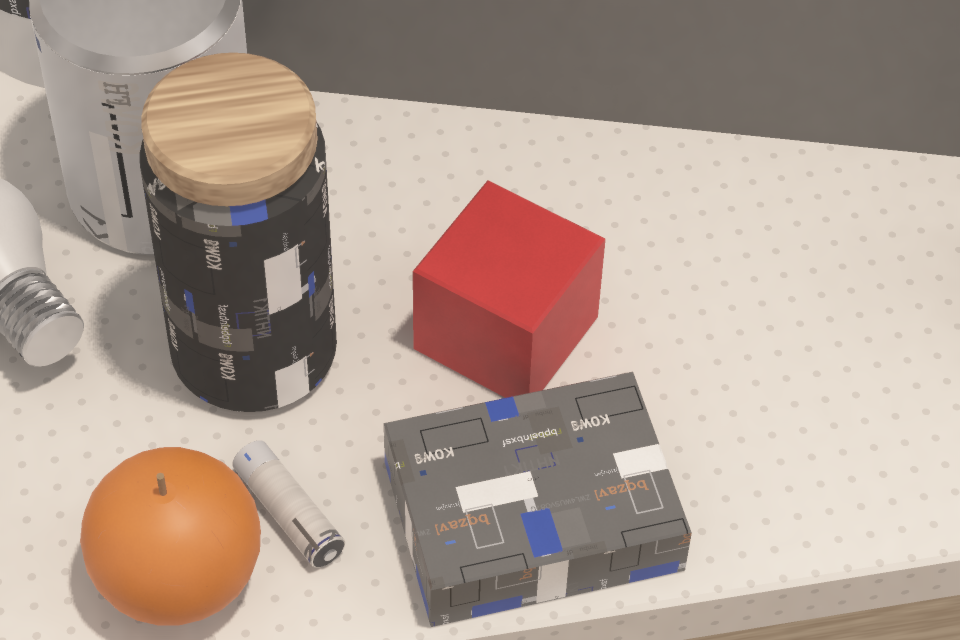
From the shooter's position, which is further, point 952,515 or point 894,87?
point 894,87

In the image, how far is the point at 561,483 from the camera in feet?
2.575

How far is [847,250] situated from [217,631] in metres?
0.284

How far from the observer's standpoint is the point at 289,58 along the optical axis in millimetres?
910

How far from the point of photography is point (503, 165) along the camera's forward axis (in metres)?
0.903

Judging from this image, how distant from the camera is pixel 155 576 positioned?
742 mm

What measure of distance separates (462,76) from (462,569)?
8.98 inches

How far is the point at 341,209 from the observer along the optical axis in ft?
2.915

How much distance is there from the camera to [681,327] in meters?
0.858

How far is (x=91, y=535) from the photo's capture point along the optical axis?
752 mm

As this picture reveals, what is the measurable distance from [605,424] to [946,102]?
0.200m

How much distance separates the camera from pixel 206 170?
0.726m

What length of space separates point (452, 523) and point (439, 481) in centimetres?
1.7

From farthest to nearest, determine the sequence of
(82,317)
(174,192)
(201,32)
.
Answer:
(82,317)
(201,32)
(174,192)

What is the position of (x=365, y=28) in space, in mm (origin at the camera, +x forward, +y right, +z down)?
(891, -44, -113)

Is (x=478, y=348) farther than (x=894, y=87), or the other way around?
(x=894, y=87)

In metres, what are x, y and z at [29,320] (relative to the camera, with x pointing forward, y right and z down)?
(0.810, -0.159, 0.000)
